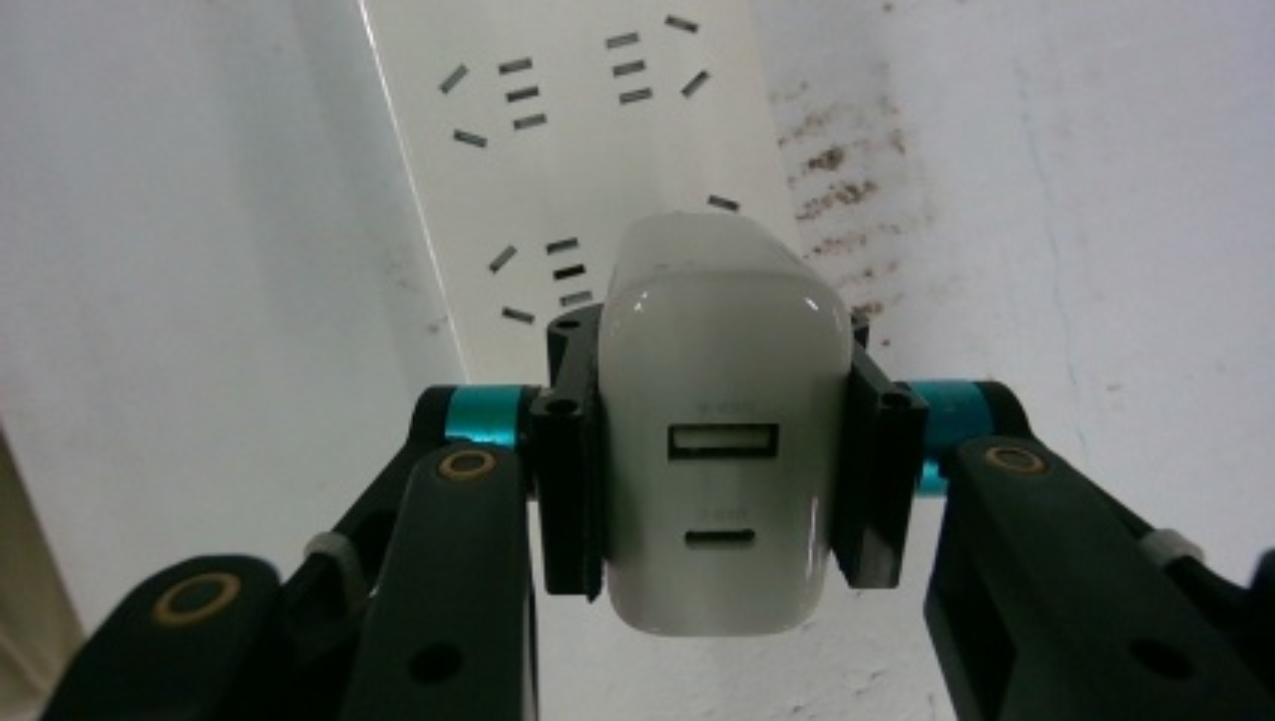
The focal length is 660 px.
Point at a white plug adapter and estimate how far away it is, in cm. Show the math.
Location: (723, 337)
Endpoints: (608, 425), (840, 425)
Apparent size = 840 - 608 = 232 px
Actual size ≈ 3.1 cm
Depth = focal length × actual size / apparent size = 660 × 3.1 / 232 = 8.8 cm
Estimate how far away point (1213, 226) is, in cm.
19.4
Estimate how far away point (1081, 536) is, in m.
0.062
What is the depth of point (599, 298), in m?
0.156
